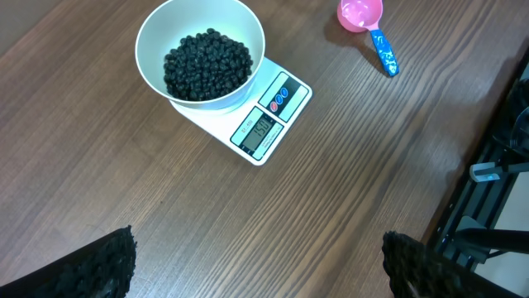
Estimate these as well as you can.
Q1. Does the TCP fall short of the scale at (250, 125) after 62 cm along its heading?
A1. Nope.

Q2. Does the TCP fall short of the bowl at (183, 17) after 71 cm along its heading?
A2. Nope.

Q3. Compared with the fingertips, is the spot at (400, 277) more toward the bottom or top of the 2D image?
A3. Bottom.

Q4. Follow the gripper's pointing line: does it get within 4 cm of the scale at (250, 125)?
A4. Nope.

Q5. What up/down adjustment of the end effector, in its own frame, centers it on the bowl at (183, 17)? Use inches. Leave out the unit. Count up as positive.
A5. +2.9

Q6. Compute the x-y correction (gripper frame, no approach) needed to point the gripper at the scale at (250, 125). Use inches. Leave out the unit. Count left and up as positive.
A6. (+0.9, -2.9)

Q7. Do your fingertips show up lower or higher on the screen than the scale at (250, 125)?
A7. Lower.

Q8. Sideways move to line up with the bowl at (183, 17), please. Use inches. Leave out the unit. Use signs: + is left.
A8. +4.8

